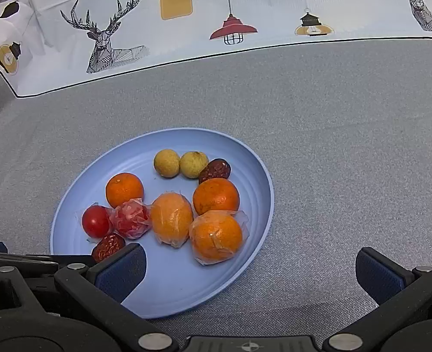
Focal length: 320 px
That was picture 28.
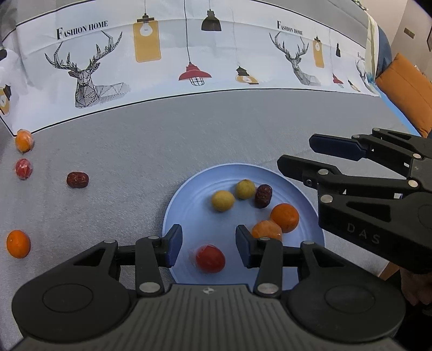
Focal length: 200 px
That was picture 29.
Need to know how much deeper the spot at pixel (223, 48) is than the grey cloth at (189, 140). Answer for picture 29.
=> 0.129 m
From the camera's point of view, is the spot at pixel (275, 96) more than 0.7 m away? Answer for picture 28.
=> no
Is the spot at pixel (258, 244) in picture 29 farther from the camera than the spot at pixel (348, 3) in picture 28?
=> no
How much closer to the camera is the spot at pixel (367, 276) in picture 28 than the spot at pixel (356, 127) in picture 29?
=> 0.352 m
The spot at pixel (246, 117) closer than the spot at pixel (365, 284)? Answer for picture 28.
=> no
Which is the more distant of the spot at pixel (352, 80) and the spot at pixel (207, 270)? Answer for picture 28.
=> the spot at pixel (352, 80)
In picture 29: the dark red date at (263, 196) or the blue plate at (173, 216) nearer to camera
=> the blue plate
